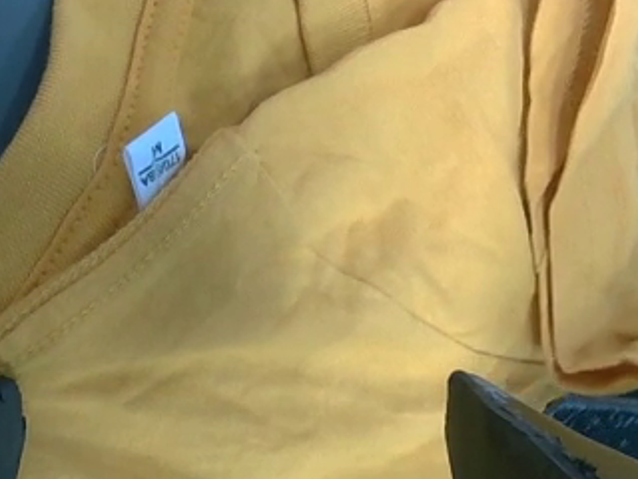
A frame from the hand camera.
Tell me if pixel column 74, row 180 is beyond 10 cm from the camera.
Yes

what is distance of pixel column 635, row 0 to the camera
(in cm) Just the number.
23.8

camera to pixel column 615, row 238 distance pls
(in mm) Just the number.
242

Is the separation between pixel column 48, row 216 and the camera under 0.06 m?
No

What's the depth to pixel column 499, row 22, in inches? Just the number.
8.4

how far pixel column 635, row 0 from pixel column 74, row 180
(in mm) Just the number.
174

